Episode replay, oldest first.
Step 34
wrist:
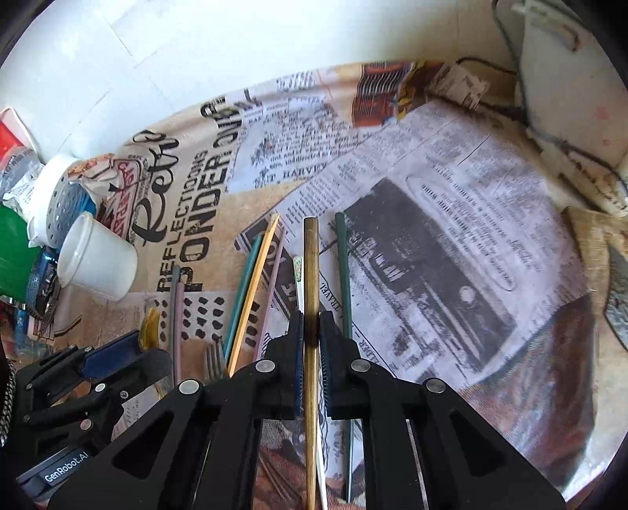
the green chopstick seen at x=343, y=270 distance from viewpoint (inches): 7.1
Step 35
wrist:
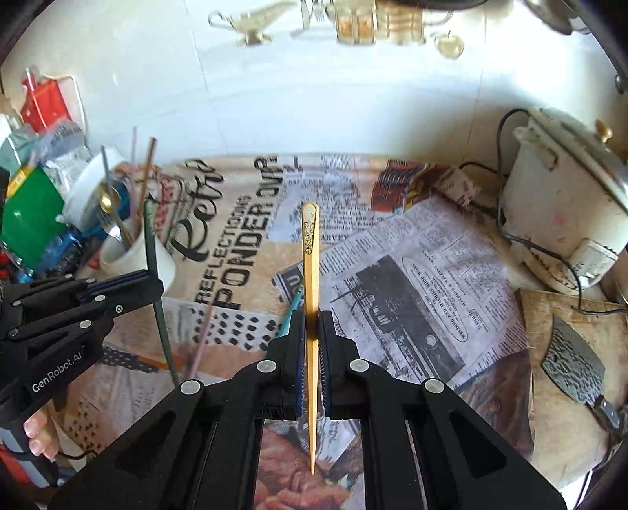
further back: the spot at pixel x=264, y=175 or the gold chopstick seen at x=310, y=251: spot at pixel x=264, y=175
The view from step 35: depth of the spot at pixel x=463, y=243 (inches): 11.9
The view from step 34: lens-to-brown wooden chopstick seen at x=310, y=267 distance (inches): 4.7
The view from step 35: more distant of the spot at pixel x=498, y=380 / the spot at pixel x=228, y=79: spot at pixel x=228, y=79
